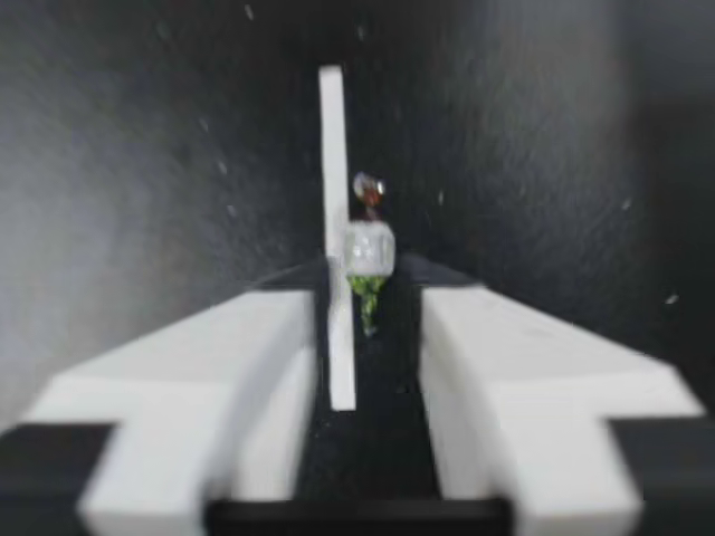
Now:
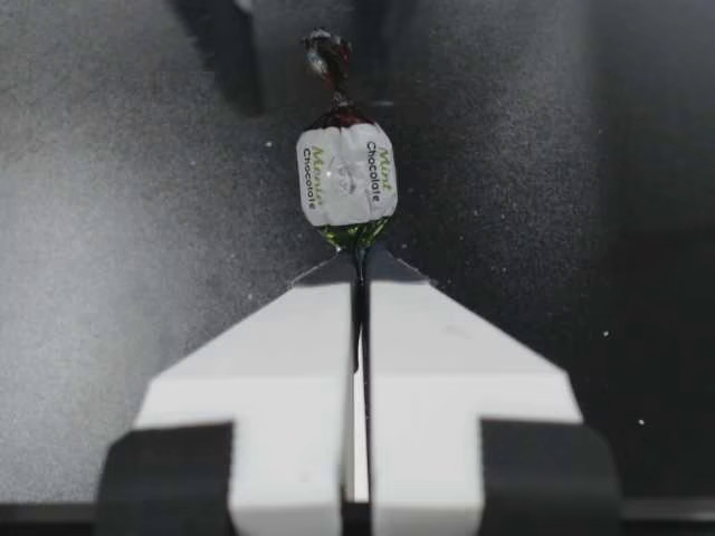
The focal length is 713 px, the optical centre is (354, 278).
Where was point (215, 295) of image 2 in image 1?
[181, 163]
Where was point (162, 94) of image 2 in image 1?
out of view
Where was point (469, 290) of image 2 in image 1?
[473, 157]
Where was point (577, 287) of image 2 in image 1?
[595, 153]
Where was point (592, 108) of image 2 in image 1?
out of view
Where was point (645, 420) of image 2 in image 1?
[679, 298]
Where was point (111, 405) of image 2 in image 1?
[56, 285]
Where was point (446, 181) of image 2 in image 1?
[445, 42]
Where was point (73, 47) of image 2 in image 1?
out of view
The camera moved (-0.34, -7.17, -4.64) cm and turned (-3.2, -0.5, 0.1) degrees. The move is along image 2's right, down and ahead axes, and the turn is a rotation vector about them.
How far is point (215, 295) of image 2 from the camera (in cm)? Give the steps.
Same point in image 1: (181, 163)
Lens distortion: small
Without the rotation = (181, 163) rotated by (3.2, 0.5, -0.1) degrees = (186, 122)
Disparity in y = 122 - 295 = -173 px
Pixels from centre = 122 - 278 = -156 px
Depth = (focal length × move down - pixels from centre × move ahead) / disparity = (713 × (-7.17) - (-156) × (-4.64)) / (-173) = (-5112.21 - 723.84) / (-173) = -5836.05 / (-173) = 33.7 cm
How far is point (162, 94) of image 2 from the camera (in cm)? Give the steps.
Same point in image 1: out of view, so can't triangulate
Depth ≈ 36.0 cm
